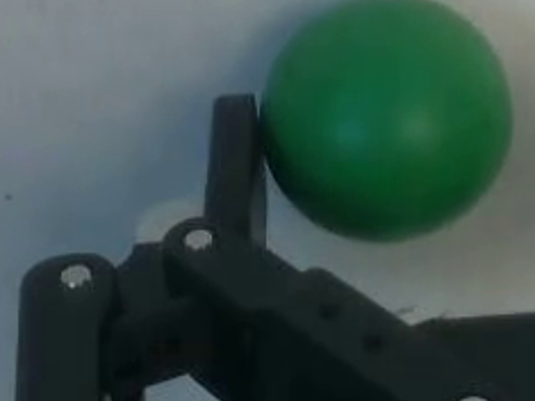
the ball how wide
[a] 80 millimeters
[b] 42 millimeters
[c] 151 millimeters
[b] 42 millimeters

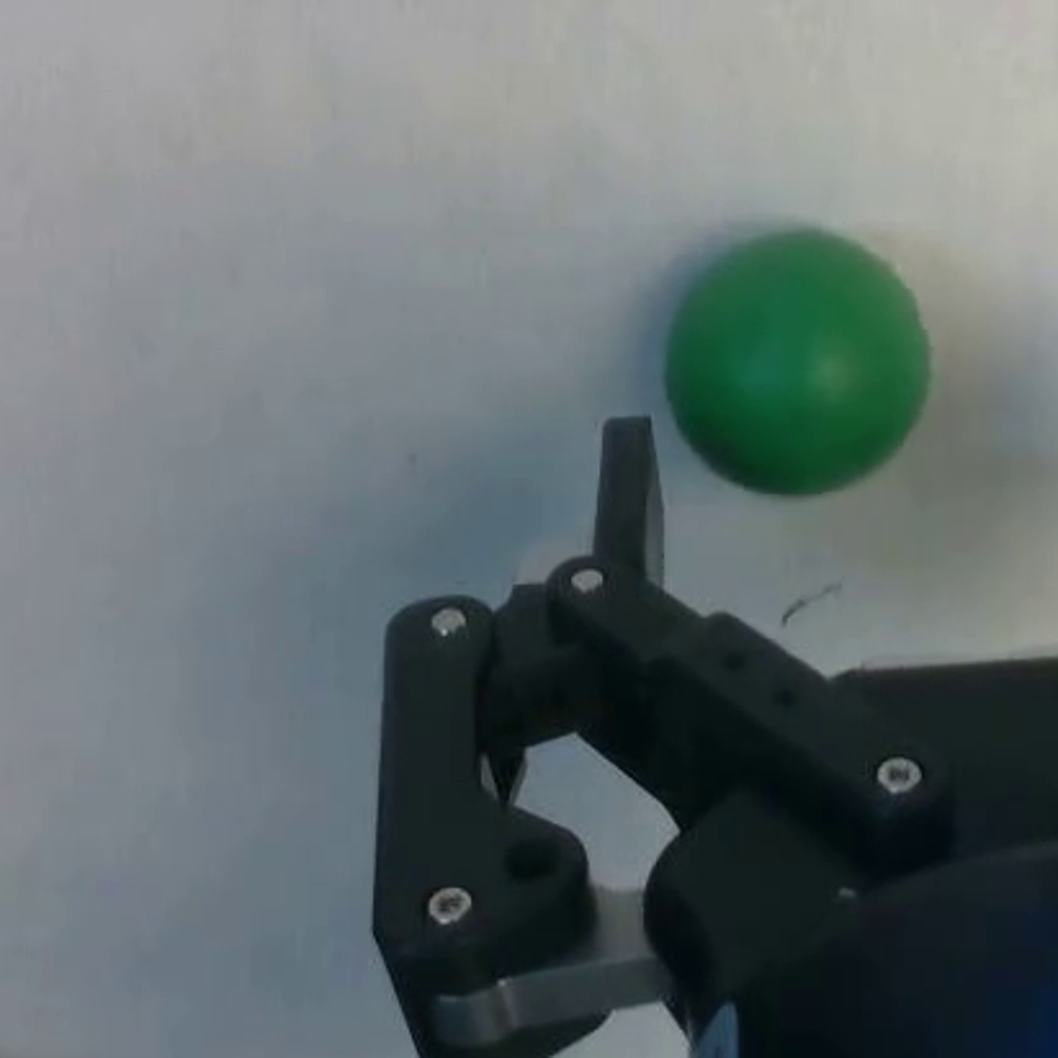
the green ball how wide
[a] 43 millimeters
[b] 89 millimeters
[a] 43 millimeters

